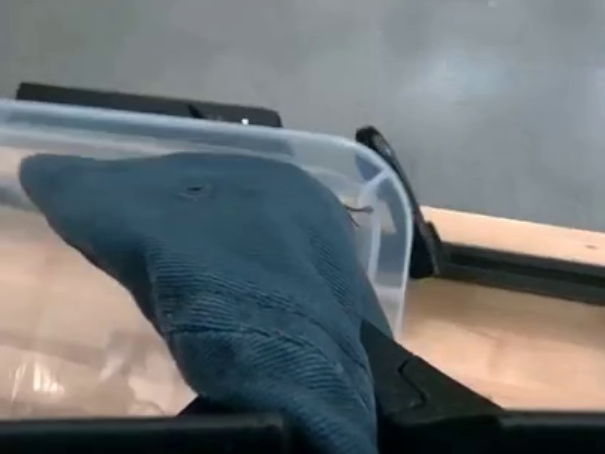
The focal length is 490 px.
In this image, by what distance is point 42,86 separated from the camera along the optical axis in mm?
802

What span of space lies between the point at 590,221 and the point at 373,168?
3.741 feet

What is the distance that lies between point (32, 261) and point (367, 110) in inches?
40.84

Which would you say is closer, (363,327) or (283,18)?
(363,327)

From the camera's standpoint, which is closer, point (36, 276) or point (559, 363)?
point (559, 363)

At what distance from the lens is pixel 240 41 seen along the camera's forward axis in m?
1.343

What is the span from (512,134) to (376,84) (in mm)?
352

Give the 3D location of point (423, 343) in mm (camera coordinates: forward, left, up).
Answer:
(290, -70, -69)

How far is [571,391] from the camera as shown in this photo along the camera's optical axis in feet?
0.905

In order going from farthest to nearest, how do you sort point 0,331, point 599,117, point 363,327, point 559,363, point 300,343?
point 599,117
point 0,331
point 559,363
point 363,327
point 300,343

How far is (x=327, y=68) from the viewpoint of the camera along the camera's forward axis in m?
1.291

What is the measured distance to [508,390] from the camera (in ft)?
0.916

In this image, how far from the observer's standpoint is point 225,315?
0.067 m

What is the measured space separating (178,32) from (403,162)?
29.32 inches

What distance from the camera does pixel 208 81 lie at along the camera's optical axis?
4.343ft

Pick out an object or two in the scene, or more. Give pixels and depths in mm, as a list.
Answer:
- hat (229, 273): 73 mm

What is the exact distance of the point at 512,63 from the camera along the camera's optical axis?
48.70 inches

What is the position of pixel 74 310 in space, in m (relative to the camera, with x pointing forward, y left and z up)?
(0.318, 0.156, -0.057)
